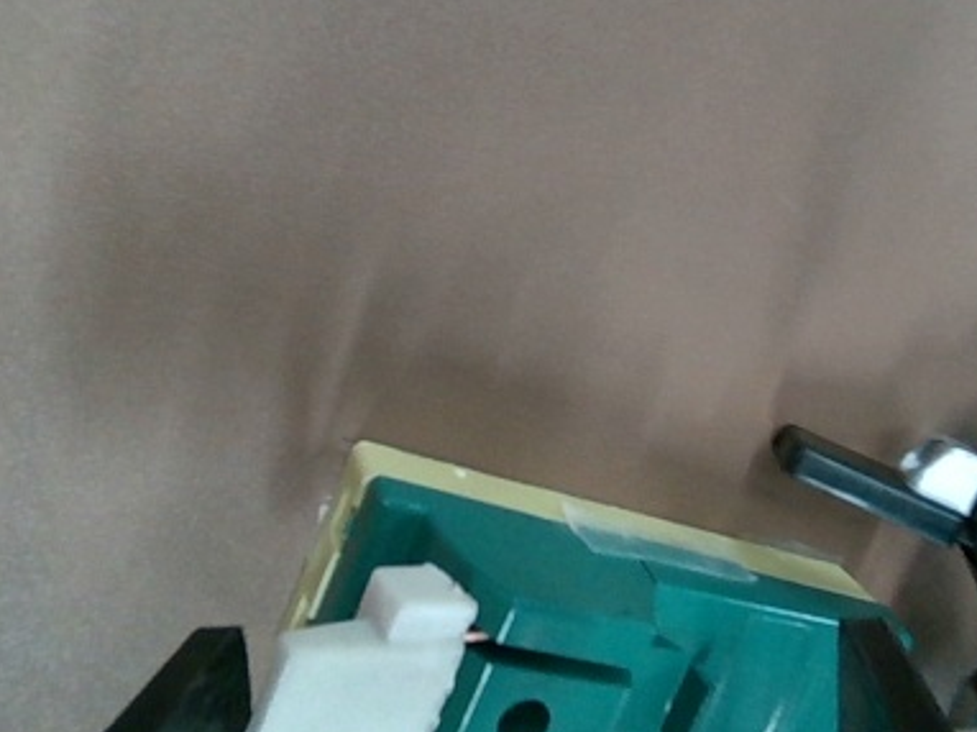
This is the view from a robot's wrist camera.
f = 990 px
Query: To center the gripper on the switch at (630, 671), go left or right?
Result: Right.
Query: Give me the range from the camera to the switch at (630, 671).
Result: 6.4in.
